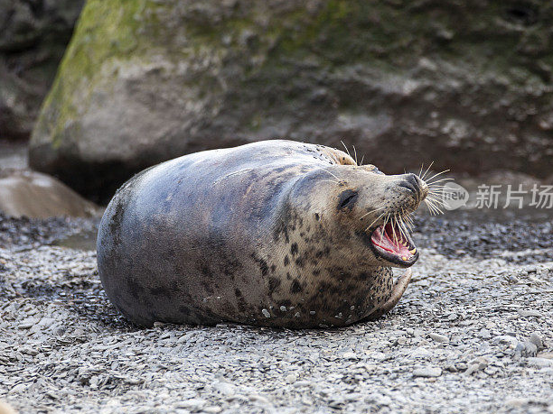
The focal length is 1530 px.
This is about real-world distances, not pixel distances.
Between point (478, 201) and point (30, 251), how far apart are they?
4713 millimetres

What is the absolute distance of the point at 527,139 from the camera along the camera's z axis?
15.2m

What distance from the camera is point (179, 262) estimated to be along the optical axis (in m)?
6.87

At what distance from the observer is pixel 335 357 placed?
6.03m

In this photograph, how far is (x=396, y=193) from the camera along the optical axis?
6.39m

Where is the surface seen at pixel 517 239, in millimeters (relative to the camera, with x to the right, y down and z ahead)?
(1668, 225, 10591)

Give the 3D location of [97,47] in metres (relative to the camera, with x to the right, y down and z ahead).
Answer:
(-1.79, -1.59, 15.24)

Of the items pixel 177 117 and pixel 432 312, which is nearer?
pixel 432 312

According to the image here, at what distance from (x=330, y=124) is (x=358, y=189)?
27.7 ft

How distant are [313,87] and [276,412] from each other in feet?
33.5

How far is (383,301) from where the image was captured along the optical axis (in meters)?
7.07

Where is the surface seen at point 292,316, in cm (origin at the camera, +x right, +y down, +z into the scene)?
(7, 48, 666)

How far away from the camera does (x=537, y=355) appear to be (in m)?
5.69

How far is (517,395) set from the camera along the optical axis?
4.97 metres

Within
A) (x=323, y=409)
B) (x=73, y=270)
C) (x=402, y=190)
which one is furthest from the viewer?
(x=73, y=270)

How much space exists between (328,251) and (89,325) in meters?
1.68

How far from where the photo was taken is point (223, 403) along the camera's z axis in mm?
5146

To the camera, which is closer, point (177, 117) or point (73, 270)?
point (73, 270)

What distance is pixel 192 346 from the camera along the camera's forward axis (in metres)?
6.47

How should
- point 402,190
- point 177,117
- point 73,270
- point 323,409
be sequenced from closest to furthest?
point 323,409
point 402,190
point 73,270
point 177,117

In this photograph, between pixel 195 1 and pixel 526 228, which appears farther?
pixel 195 1

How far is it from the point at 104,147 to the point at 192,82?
109 centimetres

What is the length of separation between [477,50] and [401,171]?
1.46m
